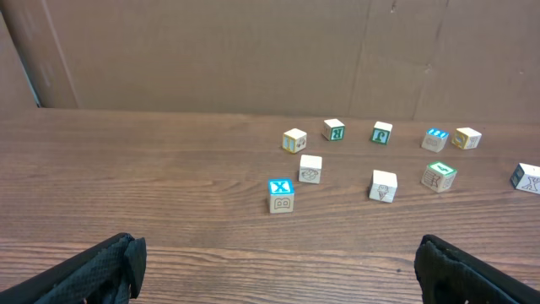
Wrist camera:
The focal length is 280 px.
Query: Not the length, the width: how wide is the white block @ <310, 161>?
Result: I'd say 3.1cm.
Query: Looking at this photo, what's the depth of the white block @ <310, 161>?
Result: Its depth is about 39.8cm.
